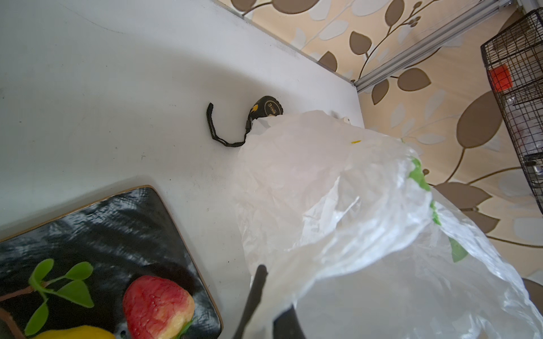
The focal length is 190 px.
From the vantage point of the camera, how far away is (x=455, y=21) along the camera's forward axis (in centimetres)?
52.7

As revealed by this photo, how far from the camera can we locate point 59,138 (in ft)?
0.667

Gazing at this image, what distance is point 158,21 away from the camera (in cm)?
30.2

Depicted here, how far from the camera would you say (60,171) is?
0.198 meters

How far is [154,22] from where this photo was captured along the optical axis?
0.296 meters

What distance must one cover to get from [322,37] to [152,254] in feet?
1.992

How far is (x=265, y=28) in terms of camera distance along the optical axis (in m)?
0.474

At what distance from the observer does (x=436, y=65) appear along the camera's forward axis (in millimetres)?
584

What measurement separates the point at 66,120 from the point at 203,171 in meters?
0.157

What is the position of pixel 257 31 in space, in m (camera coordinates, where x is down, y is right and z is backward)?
(-0.303, -0.032, -0.444)

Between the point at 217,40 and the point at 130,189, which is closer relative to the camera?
the point at 130,189

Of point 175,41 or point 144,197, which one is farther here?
point 175,41

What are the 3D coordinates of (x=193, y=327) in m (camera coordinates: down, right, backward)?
(0.177, -0.093, -0.225)

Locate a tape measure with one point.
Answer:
(266, 106)

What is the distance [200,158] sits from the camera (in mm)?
292

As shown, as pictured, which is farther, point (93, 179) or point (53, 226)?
point (93, 179)

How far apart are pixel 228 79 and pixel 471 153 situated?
664 millimetres

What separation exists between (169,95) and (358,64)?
0.631 m
